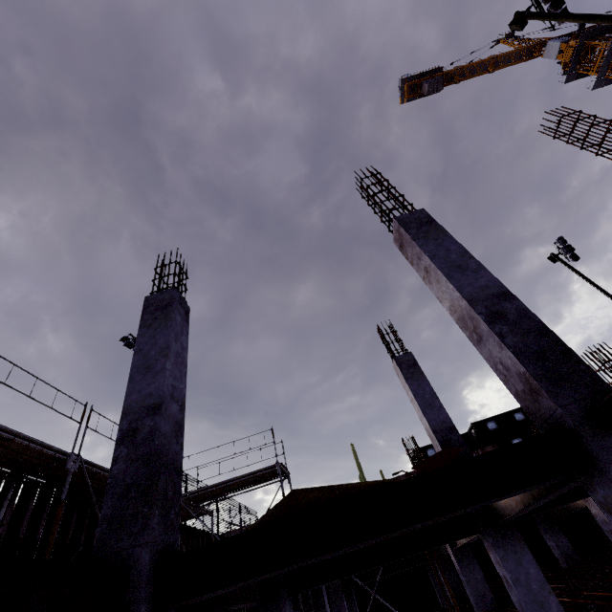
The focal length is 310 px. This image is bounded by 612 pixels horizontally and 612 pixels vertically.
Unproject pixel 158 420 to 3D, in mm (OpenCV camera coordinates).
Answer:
(-1933, 1495, 4004)

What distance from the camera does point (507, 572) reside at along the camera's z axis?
5.94 meters

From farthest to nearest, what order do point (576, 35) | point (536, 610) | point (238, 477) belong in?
point (576, 35) > point (238, 477) > point (536, 610)

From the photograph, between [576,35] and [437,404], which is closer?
[437,404]

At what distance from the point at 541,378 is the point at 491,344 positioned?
70 cm

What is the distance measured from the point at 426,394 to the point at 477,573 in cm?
628

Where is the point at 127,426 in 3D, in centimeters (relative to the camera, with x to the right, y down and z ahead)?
(-235, 159, 403)

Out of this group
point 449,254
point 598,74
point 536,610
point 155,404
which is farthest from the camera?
point 598,74

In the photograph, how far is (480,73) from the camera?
47.5 meters

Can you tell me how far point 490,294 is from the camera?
14.0 feet

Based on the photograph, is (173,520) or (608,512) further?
(173,520)

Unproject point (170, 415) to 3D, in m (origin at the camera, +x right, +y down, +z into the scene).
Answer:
(-1.88, 1.52, 4.25)

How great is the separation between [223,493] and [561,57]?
67687 millimetres

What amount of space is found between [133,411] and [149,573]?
1862mm

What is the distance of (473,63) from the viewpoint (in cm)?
4594

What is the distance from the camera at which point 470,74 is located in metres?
46.9

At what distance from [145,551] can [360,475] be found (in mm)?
38701

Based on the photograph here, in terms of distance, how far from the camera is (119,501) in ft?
11.2

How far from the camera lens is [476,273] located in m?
4.56

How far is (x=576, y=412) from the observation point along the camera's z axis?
308cm

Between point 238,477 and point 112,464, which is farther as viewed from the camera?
point 238,477

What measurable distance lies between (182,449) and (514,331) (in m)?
4.67

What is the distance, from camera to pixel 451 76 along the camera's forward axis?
46.9 m
